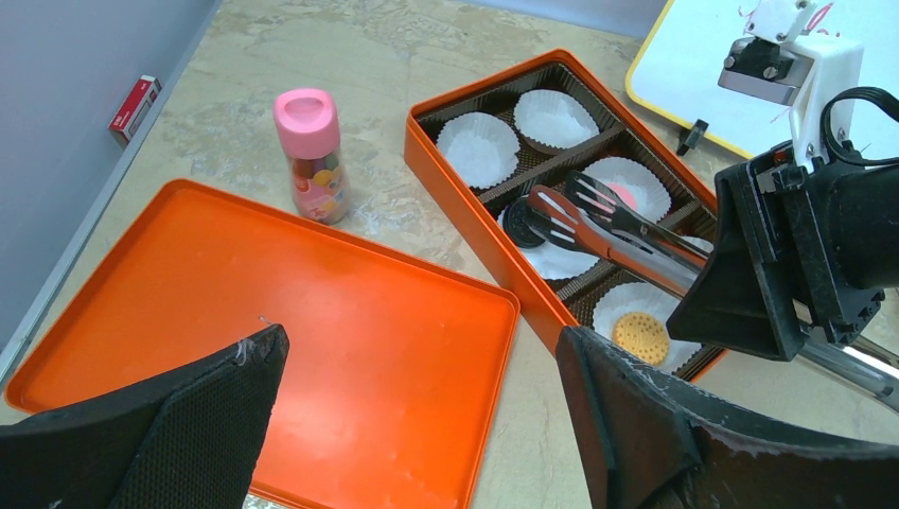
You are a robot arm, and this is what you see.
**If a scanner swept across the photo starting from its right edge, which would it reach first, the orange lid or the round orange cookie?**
the round orange cookie

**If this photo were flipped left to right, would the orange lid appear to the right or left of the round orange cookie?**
right

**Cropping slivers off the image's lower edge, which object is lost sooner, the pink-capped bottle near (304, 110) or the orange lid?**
the orange lid

